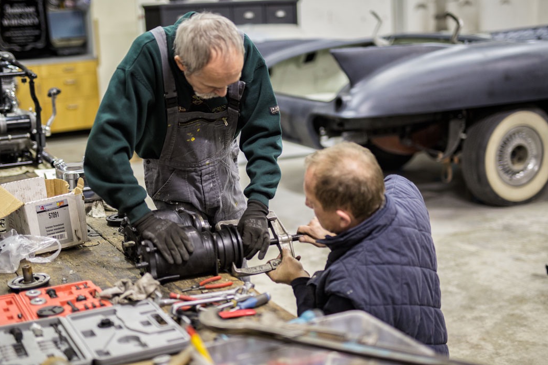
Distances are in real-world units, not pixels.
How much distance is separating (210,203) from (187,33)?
685 mm

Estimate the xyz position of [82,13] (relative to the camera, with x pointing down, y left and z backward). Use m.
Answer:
(-2.18, 2.47, -8.26)

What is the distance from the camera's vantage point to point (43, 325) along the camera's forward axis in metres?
1.59

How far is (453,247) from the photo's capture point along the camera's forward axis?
423 cm

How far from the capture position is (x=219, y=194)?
2.36 metres

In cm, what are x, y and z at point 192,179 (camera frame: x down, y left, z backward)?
(-1, 29, -232)

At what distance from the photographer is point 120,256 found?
222 cm

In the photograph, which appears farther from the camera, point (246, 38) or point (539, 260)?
point (539, 260)

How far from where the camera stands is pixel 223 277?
1.98 metres

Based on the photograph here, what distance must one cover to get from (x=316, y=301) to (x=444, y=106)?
124 inches

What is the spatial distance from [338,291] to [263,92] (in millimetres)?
925

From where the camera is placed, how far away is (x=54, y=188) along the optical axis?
8.24ft

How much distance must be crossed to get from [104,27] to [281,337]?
7.02 metres

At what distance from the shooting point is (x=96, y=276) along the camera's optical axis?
2.03 metres

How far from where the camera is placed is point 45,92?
769 cm

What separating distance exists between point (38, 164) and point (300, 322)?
8.60ft

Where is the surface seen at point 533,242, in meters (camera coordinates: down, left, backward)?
(0.40, -1.72, -4.27)

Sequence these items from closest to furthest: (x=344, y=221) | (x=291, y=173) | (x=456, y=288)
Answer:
(x=344, y=221) < (x=456, y=288) < (x=291, y=173)

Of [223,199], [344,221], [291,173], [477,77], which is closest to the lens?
[344,221]

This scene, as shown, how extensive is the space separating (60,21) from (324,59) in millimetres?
3826

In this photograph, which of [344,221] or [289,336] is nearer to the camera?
[289,336]

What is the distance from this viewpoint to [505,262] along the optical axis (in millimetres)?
3981
